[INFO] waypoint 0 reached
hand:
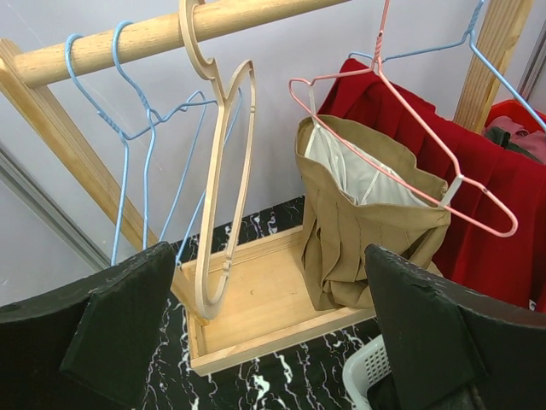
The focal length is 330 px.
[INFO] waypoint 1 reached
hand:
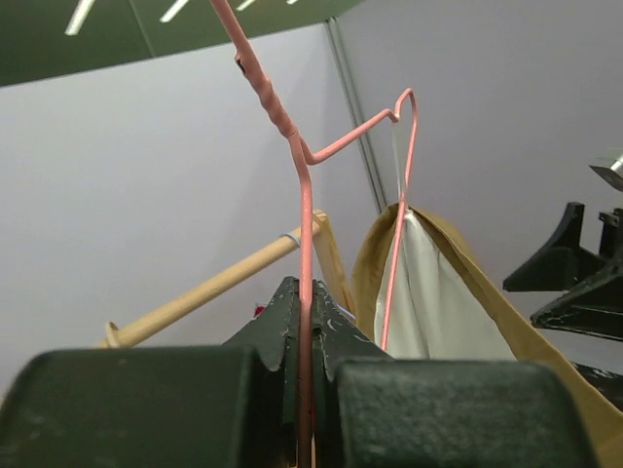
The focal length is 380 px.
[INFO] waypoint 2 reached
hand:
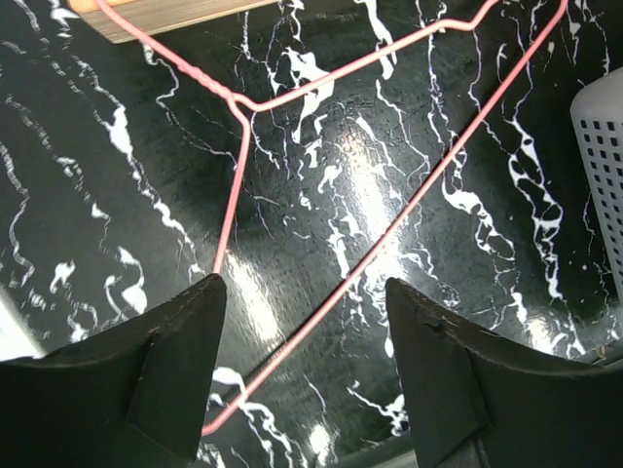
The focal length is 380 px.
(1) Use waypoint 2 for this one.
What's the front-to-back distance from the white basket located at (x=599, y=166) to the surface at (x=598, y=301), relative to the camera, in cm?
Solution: 6.9cm
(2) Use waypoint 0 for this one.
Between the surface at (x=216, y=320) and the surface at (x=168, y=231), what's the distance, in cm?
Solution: 26.8cm
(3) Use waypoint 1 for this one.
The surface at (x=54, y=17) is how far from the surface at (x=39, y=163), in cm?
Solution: 126.2cm
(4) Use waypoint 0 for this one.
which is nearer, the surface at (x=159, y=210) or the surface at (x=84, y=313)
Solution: The surface at (x=84, y=313)
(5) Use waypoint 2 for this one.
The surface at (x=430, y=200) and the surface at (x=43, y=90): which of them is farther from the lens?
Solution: The surface at (x=430, y=200)
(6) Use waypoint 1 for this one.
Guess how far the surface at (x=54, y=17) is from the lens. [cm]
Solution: 147.6cm
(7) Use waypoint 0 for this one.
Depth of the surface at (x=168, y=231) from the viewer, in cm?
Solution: 83.6cm
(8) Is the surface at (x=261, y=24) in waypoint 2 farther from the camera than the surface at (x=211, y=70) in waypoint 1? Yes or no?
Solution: No
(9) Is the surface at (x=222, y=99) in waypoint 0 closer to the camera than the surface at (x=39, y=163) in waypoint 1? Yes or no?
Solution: Yes
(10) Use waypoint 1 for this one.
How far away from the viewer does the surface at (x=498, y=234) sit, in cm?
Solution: 95.3cm
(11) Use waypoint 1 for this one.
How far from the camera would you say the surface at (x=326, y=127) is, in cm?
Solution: 102.9cm
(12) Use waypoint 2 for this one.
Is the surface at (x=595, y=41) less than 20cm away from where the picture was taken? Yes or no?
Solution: No
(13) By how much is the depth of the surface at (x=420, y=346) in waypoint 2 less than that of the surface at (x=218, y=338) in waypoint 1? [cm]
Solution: 75.7cm
